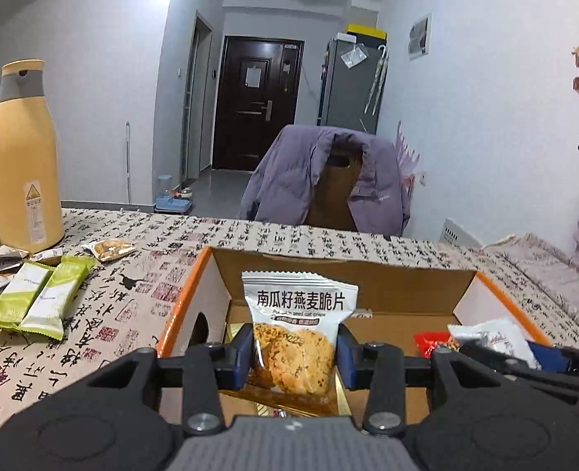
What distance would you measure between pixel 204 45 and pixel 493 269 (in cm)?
409.7

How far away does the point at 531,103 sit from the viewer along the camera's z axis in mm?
833

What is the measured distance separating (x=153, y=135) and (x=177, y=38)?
1.028 meters

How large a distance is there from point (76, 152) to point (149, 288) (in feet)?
9.312

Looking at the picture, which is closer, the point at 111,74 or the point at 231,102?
the point at 111,74

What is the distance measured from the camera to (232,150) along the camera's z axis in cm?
459.4

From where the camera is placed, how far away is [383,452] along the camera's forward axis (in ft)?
0.152

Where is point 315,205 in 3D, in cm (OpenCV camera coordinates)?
(9.6, -11.3, 116.6)

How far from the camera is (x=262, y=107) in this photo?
4.398 metres

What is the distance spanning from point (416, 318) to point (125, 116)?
275.2 cm

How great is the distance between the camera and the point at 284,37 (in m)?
3.948

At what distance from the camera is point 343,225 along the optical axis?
1163mm

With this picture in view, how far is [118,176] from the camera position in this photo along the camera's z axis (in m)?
2.473

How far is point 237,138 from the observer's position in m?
4.545

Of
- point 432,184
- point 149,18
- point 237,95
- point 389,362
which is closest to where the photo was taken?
point 389,362

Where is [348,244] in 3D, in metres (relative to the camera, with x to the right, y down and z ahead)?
(0.106, 0.016, 0.554)

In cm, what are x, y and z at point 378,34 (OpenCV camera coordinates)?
(89.1, -208.0, 260.2)

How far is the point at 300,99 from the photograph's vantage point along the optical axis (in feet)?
14.383

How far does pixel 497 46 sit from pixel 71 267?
65.85 inches

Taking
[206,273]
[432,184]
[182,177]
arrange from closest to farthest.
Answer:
[206,273], [432,184], [182,177]

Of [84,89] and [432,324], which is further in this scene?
[84,89]

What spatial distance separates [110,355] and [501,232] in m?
1.304

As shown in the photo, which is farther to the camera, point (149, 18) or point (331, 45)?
point (331, 45)
